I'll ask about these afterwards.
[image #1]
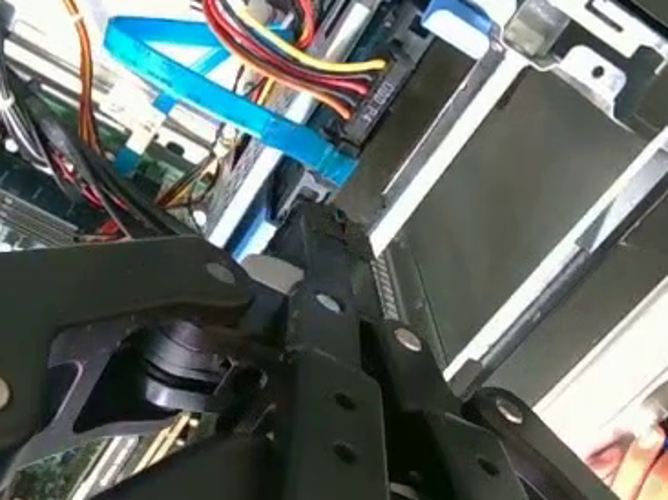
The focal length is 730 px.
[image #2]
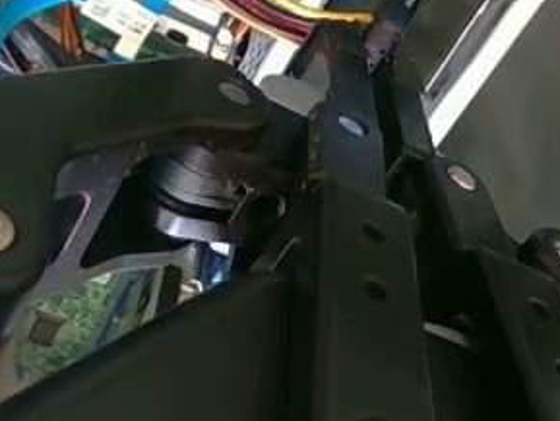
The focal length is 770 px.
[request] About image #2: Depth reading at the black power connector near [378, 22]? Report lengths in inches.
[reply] 6.1
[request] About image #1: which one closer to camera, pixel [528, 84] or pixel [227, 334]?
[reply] pixel [227, 334]
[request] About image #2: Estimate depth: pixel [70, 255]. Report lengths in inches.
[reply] 3.8
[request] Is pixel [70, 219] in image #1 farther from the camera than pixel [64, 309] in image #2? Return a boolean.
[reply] false
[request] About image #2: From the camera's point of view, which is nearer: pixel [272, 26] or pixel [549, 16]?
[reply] pixel [272, 26]
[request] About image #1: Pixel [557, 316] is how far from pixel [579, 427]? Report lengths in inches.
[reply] 11.1
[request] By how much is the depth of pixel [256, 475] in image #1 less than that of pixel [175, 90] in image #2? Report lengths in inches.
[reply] 1.0
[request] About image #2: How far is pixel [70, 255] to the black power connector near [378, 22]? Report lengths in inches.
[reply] 3.4
